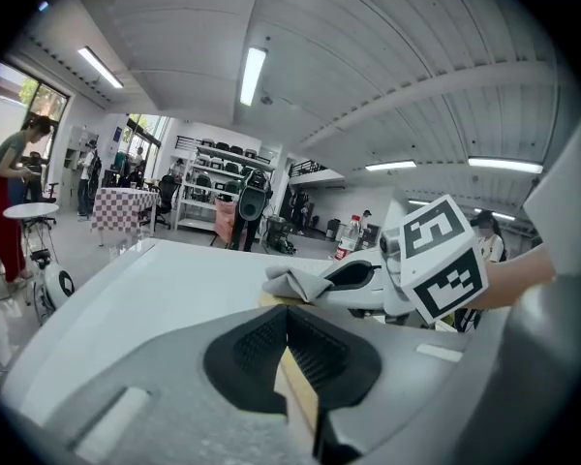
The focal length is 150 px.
the spot at (396, 178) z distance from camera: 390 centimetres
the cloth at (293, 283) depth value: 17 centimetres
depth of the spot at (390, 185): 441 centimetres
viewer distance to the spot at (248, 112): 272 centimetres
point-to-point distance the spot at (248, 112)–the cloth at (293, 283): 391 centimetres
